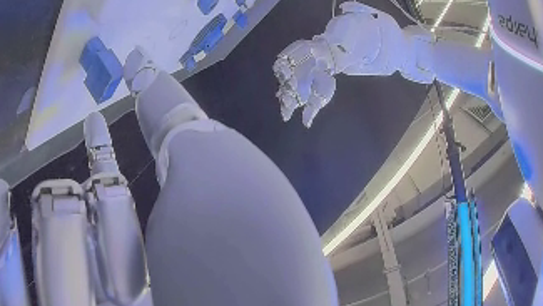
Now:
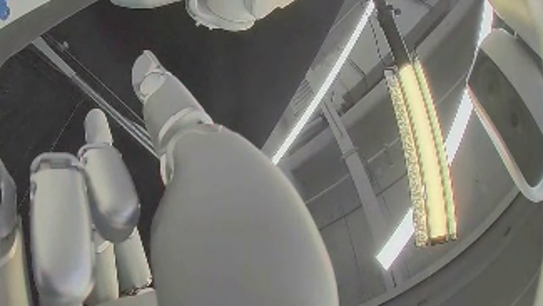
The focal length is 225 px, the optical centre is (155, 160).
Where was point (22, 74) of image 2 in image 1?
hidden
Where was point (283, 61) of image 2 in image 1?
[351, 164]
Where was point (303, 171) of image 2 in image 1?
[342, 275]
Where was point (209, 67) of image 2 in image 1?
[285, 152]
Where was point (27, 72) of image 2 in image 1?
hidden
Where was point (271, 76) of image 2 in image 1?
[338, 176]
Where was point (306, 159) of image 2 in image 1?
[348, 264]
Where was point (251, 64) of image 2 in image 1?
[322, 160]
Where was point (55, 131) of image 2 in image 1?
[140, 163]
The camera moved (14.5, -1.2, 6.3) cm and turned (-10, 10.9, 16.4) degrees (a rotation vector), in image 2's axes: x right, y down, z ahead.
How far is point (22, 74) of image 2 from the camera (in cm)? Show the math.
In image 1: hidden, so can't triangulate
Estimated depth ~ 83.0 cm
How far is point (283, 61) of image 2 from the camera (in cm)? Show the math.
In image 1: (351, 164)
Lens distortion: too large to triangulate
Estimated depth ~ 112.4 cm
